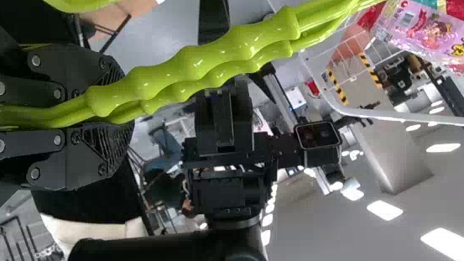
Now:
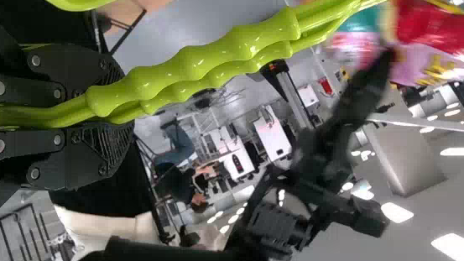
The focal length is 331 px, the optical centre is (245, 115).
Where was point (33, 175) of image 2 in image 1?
on the gripper
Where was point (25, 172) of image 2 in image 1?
on the gripper
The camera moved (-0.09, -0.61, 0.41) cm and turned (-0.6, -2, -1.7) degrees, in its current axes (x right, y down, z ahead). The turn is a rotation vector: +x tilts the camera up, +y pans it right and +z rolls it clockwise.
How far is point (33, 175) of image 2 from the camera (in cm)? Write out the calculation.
Same point in image 1: it moves with the camera, so can't triangulate
Estimated depth ≈ 14.4 cm
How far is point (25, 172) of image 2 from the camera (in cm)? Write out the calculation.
Same point in image 1: it moves with the camera, so can't triangulate
Estimated depth ≈ 14.0 cm
